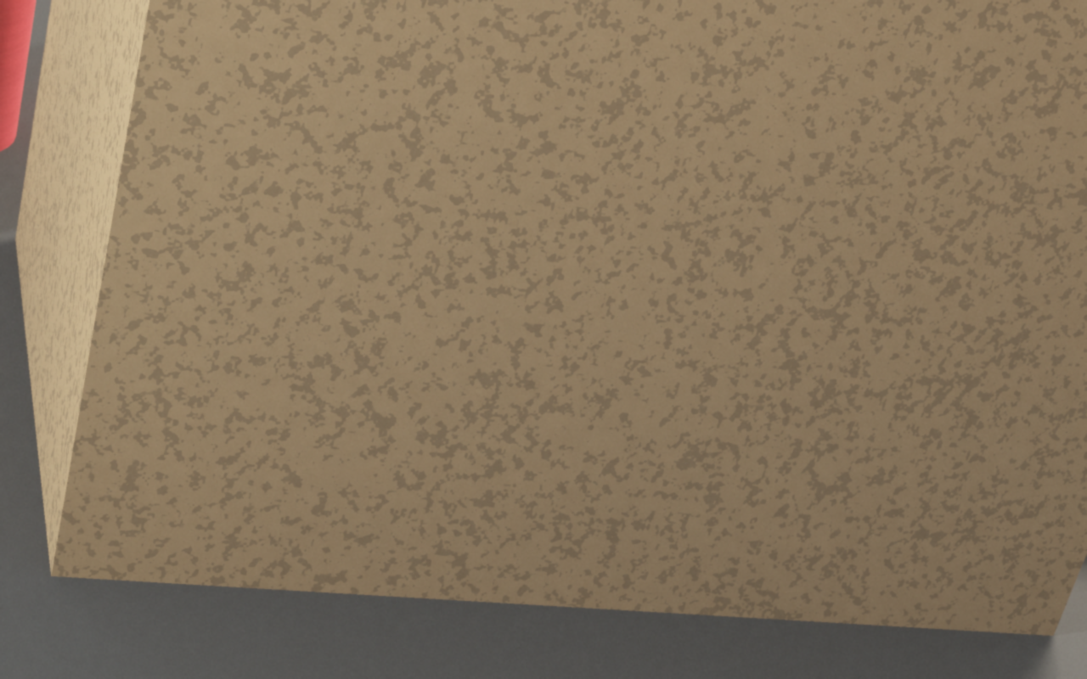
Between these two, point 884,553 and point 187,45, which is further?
point 884,553

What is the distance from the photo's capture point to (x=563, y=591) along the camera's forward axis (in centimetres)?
62.8

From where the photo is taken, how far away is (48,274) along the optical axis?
0.653 m

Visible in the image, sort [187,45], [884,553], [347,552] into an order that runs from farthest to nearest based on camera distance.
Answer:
[884,553], [347,552], [187,45]

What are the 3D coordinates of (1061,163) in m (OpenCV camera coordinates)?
(0.138, -0.047, 0.600)

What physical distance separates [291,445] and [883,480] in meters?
0.171

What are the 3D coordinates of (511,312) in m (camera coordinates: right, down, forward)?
(-0.008, -0.007, 0.581)

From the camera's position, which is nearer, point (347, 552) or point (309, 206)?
point (309, 206)

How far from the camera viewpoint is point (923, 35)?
1.874ft

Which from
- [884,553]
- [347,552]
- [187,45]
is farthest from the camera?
[884,553]

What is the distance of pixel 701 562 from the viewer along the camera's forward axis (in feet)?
2.084

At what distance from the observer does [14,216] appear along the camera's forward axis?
2.519ft

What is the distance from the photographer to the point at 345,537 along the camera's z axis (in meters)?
0.601

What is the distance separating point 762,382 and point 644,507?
48 mm

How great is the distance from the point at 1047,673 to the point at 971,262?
13.4cm

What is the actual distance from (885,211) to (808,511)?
9.4 cm

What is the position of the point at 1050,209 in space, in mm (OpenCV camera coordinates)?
(136, -35, 607)

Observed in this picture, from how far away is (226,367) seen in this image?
1.863 feet

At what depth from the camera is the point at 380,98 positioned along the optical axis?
543mm

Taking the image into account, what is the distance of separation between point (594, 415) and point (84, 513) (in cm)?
13.6

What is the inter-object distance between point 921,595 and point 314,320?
209 millimetres

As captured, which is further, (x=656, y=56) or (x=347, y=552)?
(x=347, y=552)

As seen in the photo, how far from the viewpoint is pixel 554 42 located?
0.547 meters
